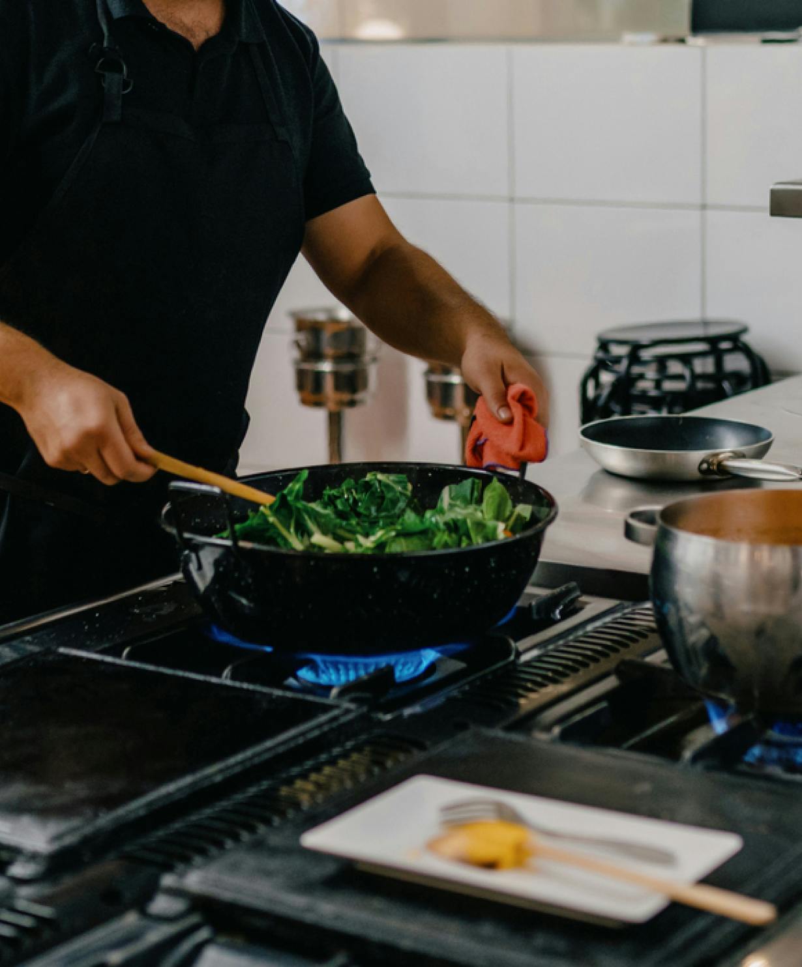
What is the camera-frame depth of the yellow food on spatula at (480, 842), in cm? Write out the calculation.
Opposite edges: (429, 842), (532, 854)
True span across the line of sight ≈ 7.7 cm
Apparent span = sqrt((532 - 429)^2 + (854 - 842)^2) = 104 px
Focal length ≈ 2420 px
Depth = focal length * true span / apparent span = 2420 * 7.7 / 104 = 179.2 cm
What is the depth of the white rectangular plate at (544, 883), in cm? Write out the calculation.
Opposite edges: (301, 837), (740, 848)
True span across the line of sight ≈ 32.6 cm
Apparent span = sqrt((740 - 301)^2 + (848 - 837)^2) = 439 px
Depth = focal length * true span / apparent span = 2420 * 32.6 / 439 = 179.7 cm
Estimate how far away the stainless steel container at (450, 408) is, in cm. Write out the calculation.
Opposite edges: (429, 364), (463, 463)
True span across the line of sight ≈ 26.6 cm
Apparent span = sqrt((463 - 429)^2 + (463 - 364)^2) = 105 px
Depth = focal length * true span / apparent span = 2420 * 26.6 / 105 = 613.1 cm
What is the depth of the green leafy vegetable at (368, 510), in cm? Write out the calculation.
Opposite edges: (249, 512), (533, 518)
True span across the line of sight ≈ 27.8 cm
Apparent span = sqrt((533 - 249)^2 + (518 - 512)^2) = 284 px
Depth = focal length * true span / apparent span = 2420 * 27.8 / 284 = 236.9 cm
